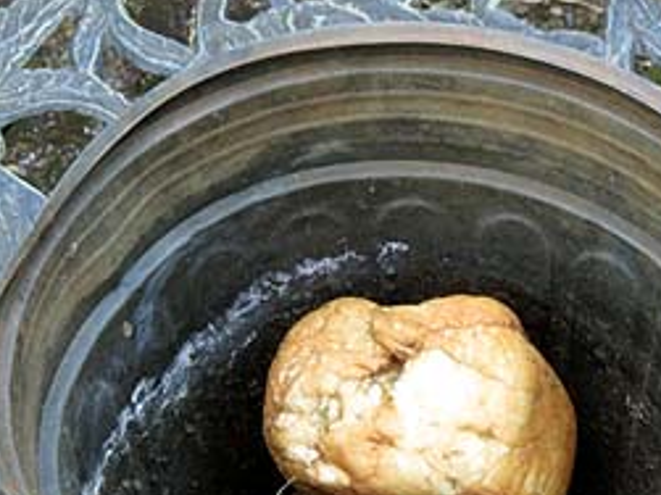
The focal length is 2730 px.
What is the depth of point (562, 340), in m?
0.814
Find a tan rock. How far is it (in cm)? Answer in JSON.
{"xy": [422, 419], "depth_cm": 76.1}
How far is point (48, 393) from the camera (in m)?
0.725
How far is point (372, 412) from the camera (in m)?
0.768
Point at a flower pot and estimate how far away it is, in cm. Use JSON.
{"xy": [406, 222], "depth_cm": 80.1}
